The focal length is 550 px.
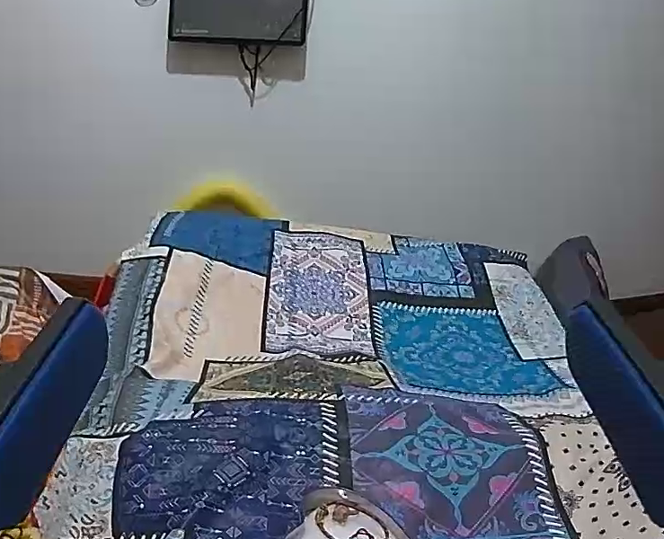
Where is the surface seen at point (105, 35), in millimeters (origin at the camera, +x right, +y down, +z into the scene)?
(-681, -664, 1429)

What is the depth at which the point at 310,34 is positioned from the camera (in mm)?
1501

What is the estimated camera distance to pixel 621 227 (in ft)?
6.20

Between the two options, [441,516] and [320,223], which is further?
[320,223]

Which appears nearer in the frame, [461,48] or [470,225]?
[461,48]

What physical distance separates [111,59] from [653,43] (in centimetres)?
185.2

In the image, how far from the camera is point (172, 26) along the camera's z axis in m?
1.38

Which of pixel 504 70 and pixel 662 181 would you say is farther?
pixel 662 181

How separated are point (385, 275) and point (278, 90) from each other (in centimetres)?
82.9

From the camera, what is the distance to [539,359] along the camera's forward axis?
2.716ft

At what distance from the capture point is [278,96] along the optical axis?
1.56m

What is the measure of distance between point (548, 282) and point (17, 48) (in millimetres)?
1869

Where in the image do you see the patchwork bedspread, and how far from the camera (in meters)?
[426,341], 0.855 meters

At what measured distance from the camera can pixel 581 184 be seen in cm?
179.5

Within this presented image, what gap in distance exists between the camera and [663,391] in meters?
0.09

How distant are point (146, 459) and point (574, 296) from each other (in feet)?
5.04

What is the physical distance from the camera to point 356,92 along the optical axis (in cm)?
158.4

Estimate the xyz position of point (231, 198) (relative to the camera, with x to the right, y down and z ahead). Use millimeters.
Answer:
(-305, -209, 1648)
